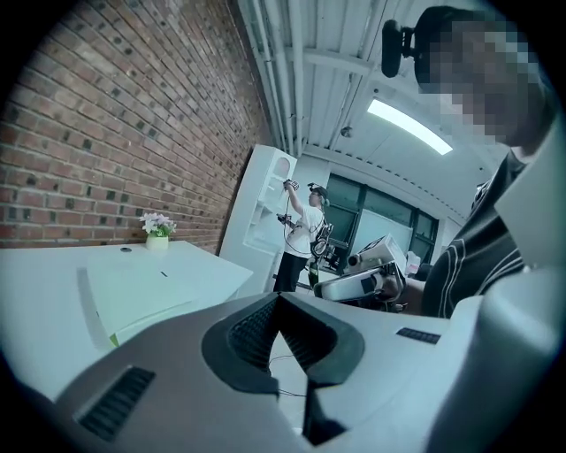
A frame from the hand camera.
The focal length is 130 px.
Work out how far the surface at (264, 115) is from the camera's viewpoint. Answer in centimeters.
145.1cm

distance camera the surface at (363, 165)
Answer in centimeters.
238.0cm

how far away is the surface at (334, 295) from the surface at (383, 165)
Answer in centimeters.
328.1cm

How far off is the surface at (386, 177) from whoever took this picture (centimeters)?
233.6cm

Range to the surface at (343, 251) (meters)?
2.791m

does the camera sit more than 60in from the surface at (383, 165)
yes

